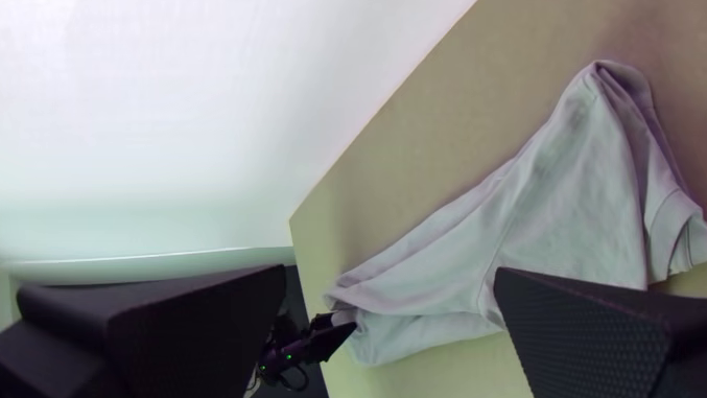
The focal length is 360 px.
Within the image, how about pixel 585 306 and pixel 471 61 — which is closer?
pixel 585 306

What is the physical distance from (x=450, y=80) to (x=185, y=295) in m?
0.37

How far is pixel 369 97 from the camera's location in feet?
1.76

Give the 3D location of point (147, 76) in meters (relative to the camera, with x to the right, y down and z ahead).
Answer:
(-0.266, -0.150, 0.385)

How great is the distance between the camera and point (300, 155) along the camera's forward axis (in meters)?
0.68

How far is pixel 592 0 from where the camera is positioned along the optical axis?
0.20 m

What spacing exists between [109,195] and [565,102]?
0.81 meters

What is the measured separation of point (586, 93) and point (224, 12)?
0.35m

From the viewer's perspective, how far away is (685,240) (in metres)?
0.15

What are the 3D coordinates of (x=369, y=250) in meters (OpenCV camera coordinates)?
(0.025, 0.084, 0.585)

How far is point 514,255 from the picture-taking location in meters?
0.29

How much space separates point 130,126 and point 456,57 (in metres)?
0.47

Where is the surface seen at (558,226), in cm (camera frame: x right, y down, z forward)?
(16.1, 2.3, 25.1)

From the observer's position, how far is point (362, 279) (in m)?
0.58

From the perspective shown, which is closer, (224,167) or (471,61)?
(471,61)

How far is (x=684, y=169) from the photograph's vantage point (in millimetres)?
163

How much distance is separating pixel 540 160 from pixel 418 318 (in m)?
0.29

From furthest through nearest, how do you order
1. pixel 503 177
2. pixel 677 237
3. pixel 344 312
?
pixel 344 312 → pixel 503 177 → pixel 677 237

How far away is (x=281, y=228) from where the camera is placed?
1133mm

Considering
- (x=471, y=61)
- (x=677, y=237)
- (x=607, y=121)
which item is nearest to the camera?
(x=677, y=237)

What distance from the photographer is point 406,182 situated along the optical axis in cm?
47.1

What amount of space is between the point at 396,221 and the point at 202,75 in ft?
1.09

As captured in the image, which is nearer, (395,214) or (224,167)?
(395,214)
